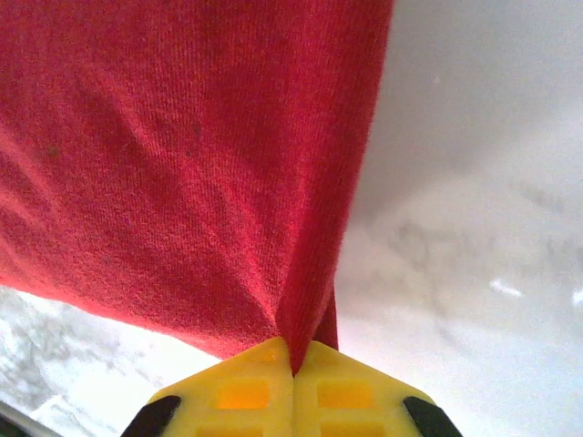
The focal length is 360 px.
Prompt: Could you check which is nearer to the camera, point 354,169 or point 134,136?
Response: Point 354,169

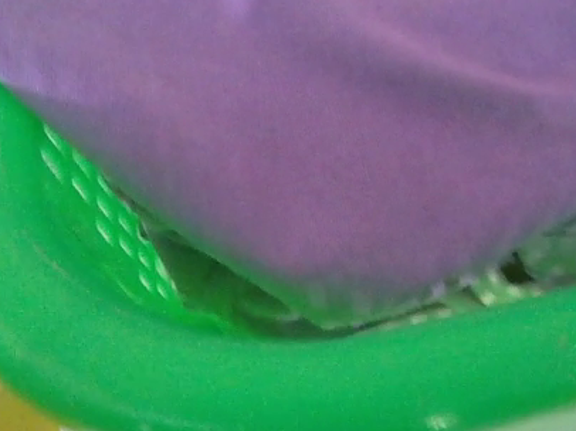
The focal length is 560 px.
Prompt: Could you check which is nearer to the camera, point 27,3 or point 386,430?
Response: Point 386,430

